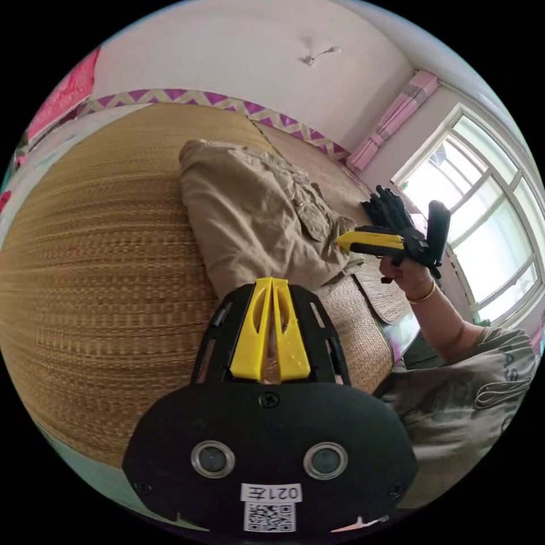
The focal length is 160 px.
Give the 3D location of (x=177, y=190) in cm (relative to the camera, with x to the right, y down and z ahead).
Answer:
(-26.6, -23.9, 35.5)

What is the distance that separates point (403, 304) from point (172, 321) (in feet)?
3.26

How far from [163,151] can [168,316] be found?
619mm

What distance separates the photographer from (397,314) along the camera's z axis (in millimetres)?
607

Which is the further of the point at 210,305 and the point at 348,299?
the point at 348,299

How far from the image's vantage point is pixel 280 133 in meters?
1.42

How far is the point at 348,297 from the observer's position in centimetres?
48.0

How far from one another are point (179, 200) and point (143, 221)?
11.2 cm

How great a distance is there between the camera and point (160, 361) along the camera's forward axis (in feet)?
0.60

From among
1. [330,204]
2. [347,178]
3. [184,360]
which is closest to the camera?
[184,360]

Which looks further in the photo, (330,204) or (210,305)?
(330,204)

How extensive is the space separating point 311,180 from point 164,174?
0.77 m

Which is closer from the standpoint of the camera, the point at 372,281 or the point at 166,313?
the point at 166,313

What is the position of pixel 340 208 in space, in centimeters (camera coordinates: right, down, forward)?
(36.1, -37.9, 79.1)

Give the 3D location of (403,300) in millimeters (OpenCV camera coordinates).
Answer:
(715, 123, 717)

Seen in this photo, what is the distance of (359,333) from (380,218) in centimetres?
94.5

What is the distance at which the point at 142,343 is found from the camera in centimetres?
18.1

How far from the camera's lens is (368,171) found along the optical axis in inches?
81.97

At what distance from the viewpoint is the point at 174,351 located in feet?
0.67

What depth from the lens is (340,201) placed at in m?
0.87

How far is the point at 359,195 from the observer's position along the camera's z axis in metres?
1.32

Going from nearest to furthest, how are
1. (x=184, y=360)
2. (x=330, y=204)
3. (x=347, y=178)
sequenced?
(x=184, y=360) → (x=330, y=204) → (x=347, y=178)

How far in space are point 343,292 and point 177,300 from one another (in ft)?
1.48
